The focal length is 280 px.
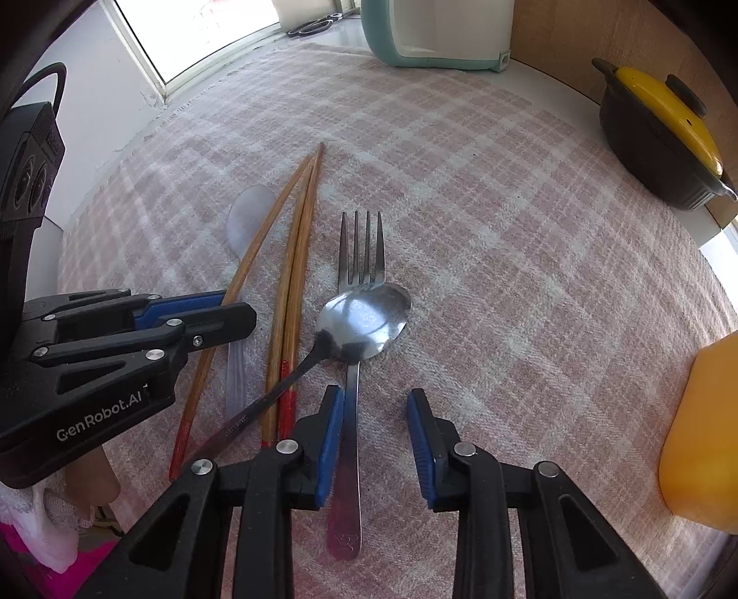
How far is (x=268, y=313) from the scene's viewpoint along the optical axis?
0.147 meters

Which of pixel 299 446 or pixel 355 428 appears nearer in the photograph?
pixel 299 446

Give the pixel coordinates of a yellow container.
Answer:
(701, 437)

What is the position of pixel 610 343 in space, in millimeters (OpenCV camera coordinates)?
(136, 13, 119)

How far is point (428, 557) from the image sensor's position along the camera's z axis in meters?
0.101

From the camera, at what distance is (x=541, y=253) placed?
5.46 inches

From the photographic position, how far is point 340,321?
0.134 m

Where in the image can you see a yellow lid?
[667,104]

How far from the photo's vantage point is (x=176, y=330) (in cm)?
8.7

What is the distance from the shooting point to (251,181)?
18.1 cm

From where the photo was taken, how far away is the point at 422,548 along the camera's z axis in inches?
4.06

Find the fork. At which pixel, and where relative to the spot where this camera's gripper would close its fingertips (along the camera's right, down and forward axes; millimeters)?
(352, 430), offset (-10, 14, -6)

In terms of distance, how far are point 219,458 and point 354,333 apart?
10.4 cm

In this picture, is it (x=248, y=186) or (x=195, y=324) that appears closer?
(x=195, y=324)

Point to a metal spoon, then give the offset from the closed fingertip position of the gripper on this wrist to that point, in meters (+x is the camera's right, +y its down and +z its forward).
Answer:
(364, 317), offset (-0.005, -0.038, 0.005)

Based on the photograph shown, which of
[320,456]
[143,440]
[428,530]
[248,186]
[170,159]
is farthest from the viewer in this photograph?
[170,159]

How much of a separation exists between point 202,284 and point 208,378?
0.061 m

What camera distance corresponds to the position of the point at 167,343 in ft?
0.267

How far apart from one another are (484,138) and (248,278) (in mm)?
194

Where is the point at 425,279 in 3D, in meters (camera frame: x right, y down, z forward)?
(0.028, -0.021, 0.143)

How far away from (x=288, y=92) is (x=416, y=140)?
17.5 cm
